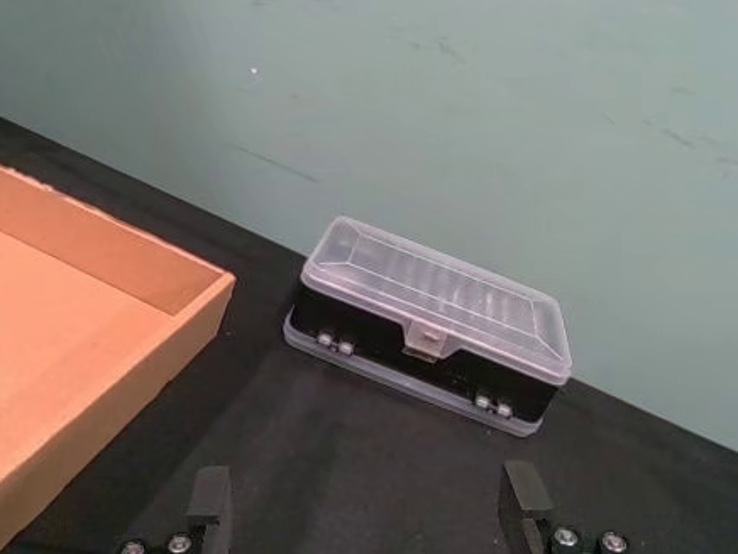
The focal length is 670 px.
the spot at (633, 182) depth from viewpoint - 65 centimeters.
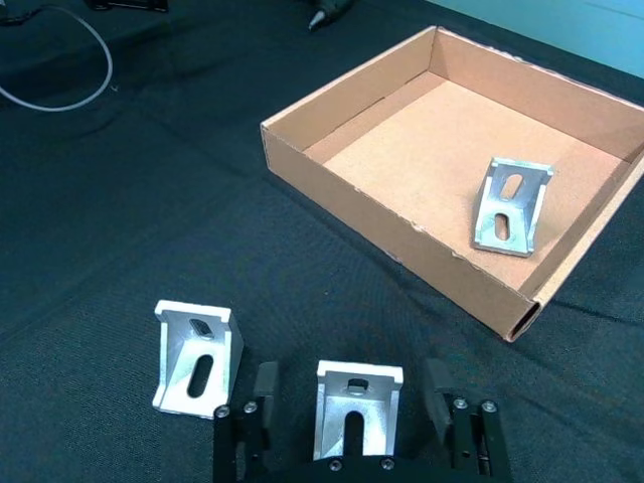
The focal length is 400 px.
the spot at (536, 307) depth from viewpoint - 18 centimeters.
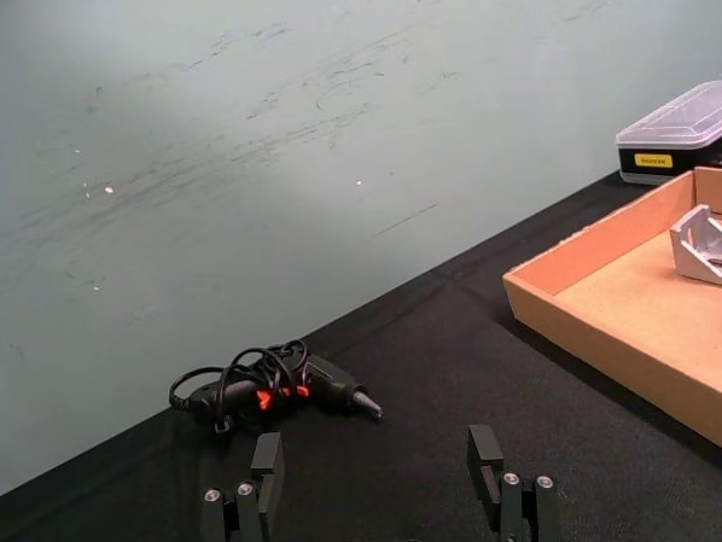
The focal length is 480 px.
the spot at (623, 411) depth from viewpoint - 27 centimeters.
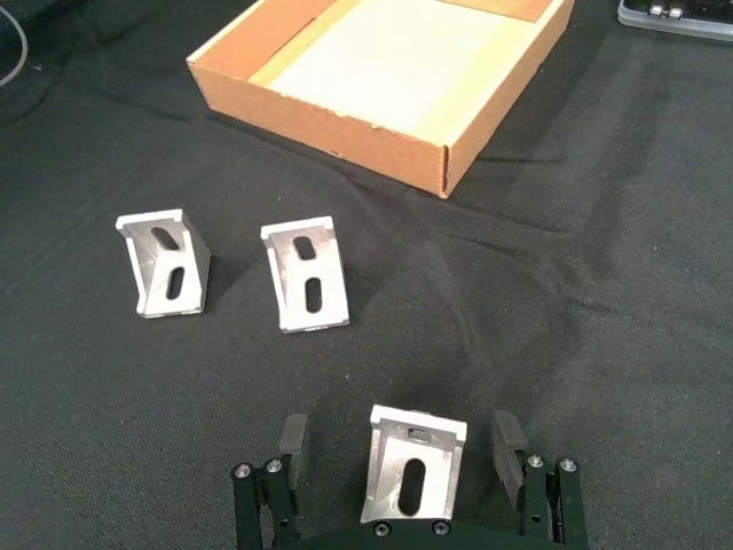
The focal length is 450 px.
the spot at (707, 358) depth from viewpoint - 21 centimeters.
